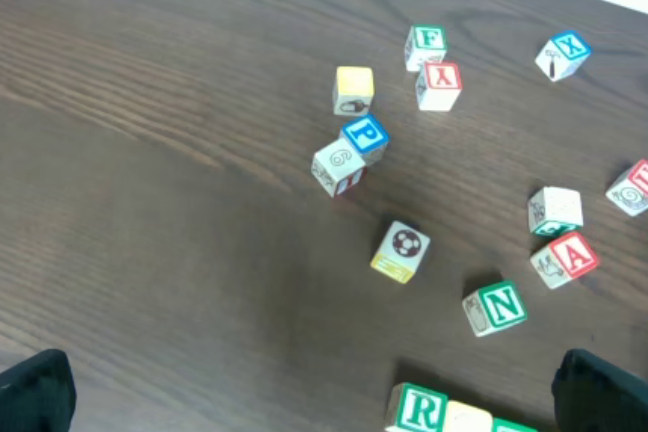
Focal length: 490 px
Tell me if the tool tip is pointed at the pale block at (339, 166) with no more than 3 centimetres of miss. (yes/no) no
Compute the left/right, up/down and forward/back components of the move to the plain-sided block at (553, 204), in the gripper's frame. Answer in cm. It's 19.0 centimetres right, 9.5 centimetres down and 27.4 centimetres forward in the gripper's frame.
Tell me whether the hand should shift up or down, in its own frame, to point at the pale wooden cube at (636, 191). In the tool frame, pointing straight at the pale wooden cube at (636, 191) requires the gripper to move down.
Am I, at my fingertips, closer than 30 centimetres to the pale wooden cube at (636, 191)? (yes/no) no
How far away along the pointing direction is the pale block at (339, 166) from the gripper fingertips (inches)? Around 11.2 inches to go.
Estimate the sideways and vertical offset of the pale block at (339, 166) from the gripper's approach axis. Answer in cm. The alignment correction needed for the pale block at (339, 166) in the tool frame is 2.2 centimetres right and 6.8 centimetres down.
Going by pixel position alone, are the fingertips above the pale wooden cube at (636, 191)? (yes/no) No.
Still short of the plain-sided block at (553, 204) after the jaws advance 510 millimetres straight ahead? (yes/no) no
